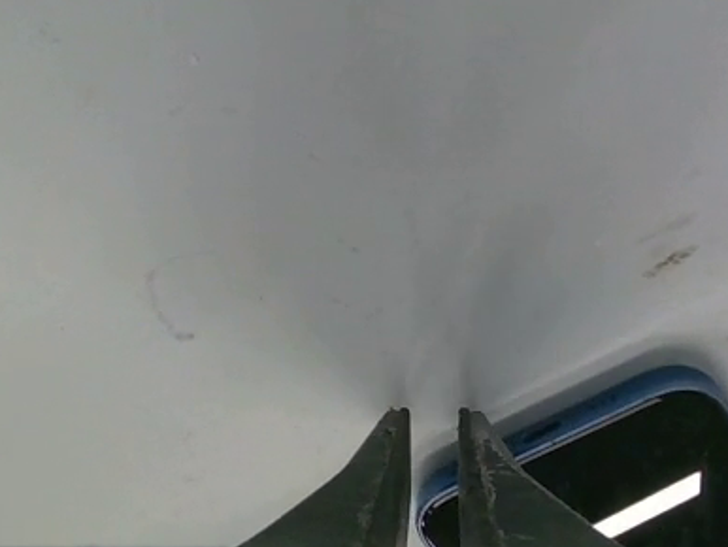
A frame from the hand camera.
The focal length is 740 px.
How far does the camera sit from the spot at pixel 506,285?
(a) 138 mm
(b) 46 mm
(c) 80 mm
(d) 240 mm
a

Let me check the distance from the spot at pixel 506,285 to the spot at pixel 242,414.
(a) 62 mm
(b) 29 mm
a

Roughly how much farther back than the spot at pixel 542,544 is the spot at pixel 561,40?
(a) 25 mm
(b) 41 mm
b

